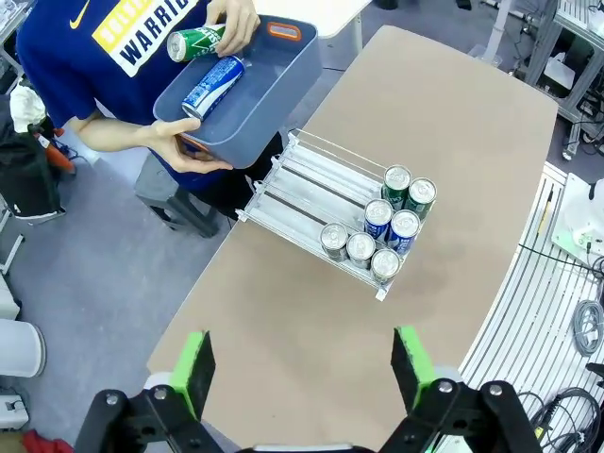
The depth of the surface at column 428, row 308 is 66.6 centimetres.
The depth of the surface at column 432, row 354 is 63.6 centimetres.
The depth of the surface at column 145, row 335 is 163.7 centimetres.
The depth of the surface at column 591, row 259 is 71.1 centimetres.
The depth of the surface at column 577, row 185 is 78.6 centimetres.
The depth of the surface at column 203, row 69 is 57.7 centimetres.
